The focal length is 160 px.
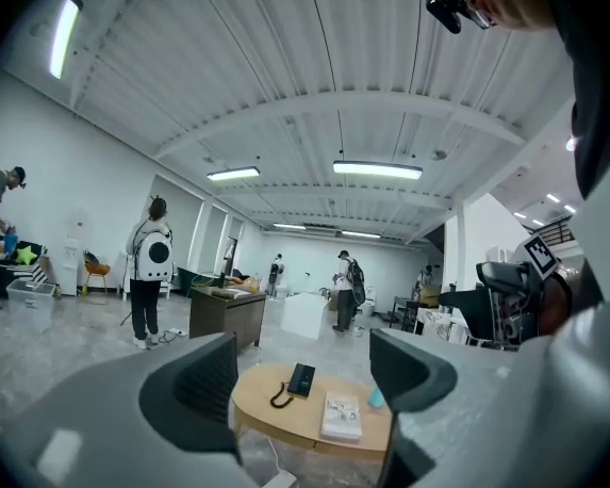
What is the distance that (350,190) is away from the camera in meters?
2.961

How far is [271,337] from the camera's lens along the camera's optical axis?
221.0 centimetres

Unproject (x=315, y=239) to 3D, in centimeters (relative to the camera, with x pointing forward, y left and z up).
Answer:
(503.4, -33.5, 15.2)

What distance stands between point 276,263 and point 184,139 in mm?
4015

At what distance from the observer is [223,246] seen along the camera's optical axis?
455.1 cm

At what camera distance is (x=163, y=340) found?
1.252m

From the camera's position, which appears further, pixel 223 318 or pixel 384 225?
pixel 384 225

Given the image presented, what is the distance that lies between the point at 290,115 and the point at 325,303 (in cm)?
300.5

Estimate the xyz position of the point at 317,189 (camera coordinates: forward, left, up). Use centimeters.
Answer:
(313.7, -25.6, 109.9)

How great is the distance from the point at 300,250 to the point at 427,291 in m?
3.620

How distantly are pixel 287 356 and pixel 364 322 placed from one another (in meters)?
2.868

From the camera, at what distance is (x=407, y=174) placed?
1777 mm

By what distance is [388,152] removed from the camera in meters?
1.908

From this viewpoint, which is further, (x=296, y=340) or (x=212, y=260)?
(x=212, y=260)

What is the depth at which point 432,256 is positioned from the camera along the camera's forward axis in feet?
14.639

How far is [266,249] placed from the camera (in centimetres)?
529.3

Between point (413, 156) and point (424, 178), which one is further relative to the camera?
point (424, 178)
